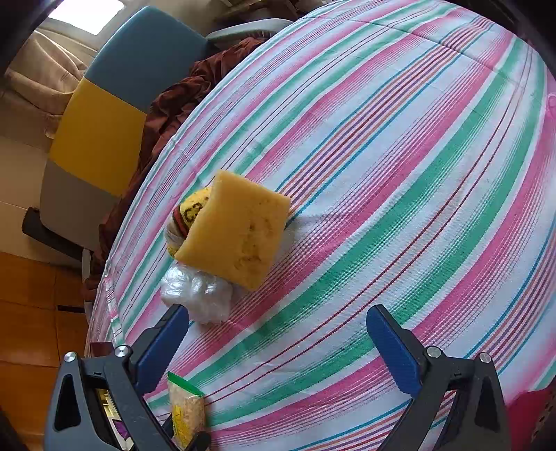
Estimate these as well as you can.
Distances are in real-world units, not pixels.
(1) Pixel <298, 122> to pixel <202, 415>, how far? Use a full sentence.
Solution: The segment joining pixel <298, 122> and pixel <202, 415> has a length of 30.0 cm.
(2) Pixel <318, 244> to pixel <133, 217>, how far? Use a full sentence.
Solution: The segment joining pixel <318, 244> and pixel <133, 217> has a length of 34.0 cm.
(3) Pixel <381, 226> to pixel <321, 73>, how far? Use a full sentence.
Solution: The segment joining pixel <381, 226> and pixel <321, 73> has a length of 17.9 cm.
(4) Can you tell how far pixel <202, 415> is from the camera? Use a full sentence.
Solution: The range from the camera to pixel <202, 415> is 15.2 cm.
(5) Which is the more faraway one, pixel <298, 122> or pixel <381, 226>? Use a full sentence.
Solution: Between pixel <298, 122> and pixel <381, 226>, the more distant from the lens is pixel <298, 122>.
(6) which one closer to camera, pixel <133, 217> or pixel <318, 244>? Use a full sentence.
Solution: Comparing pixel <133, 217> with pixel <318, 244>, the nearer to the camera is pixel <318, 244>.
